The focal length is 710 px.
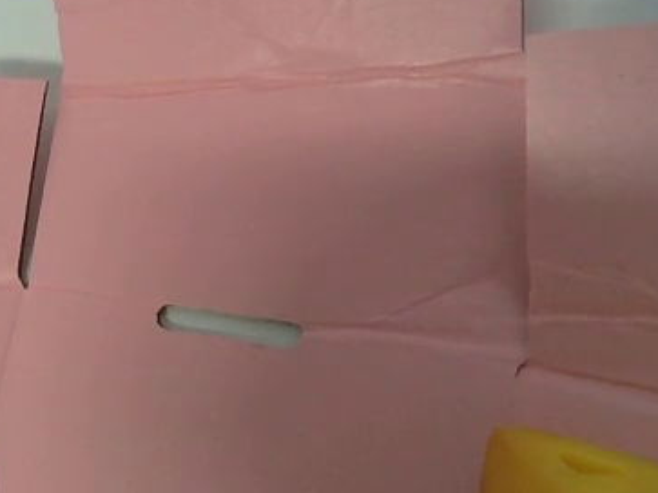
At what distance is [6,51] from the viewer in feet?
0.560

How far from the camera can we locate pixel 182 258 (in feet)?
0.398

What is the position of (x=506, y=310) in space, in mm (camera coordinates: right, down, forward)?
(24, 8, 100)

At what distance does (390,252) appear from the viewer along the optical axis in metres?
0.107

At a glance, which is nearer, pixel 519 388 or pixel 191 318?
pixel 519 388

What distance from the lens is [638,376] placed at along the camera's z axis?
93 millimetres

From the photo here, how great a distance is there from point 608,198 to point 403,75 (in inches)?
1.40

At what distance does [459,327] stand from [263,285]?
3.1 centimetres

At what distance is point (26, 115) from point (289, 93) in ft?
0.202

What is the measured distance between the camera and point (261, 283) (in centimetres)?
11.4

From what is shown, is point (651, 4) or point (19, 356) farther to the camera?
point (19, 356)

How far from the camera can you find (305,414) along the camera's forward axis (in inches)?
4.23

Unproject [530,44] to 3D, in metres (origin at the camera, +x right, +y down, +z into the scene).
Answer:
(0.028, -0.029, 0.102)

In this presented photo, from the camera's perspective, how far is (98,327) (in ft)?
0.411

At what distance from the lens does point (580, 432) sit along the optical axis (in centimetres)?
9.5

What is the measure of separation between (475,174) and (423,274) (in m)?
0.016

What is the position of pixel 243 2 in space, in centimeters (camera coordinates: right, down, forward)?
(-1.5, -4.3, 12.2)

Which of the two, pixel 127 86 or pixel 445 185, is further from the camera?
pixel 127 86

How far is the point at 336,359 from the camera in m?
0.107

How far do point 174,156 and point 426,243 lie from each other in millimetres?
50

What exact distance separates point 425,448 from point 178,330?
0.044 meters
